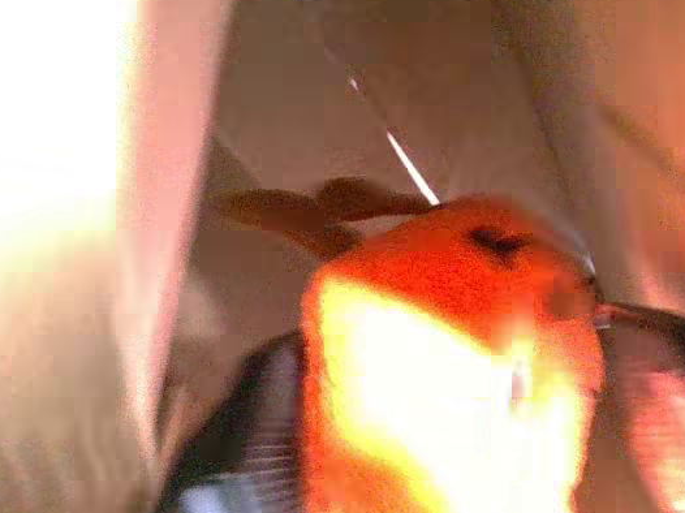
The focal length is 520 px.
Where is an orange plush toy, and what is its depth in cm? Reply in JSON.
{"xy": [452, 383], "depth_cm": 7.8}
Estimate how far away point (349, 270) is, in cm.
8.4
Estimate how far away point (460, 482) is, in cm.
8.1
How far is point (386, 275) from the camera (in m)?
0.084
